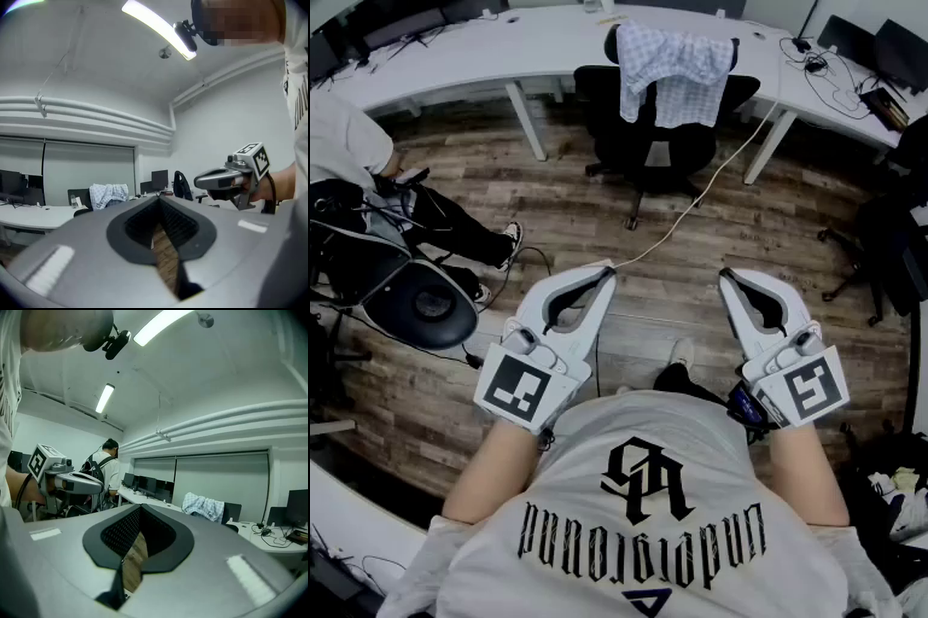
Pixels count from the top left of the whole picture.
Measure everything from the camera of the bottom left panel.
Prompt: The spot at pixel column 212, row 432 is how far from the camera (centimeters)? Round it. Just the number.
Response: 127

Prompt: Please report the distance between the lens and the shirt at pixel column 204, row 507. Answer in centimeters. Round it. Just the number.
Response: 45

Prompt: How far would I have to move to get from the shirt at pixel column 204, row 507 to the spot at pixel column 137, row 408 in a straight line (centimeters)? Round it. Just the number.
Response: 274

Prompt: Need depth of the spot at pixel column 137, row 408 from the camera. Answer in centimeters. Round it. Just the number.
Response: 234

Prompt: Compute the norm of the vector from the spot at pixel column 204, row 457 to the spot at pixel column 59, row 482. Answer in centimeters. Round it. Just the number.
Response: 181

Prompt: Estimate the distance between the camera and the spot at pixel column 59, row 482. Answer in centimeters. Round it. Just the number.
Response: 12

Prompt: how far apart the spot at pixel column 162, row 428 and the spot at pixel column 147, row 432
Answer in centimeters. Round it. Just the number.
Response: 55

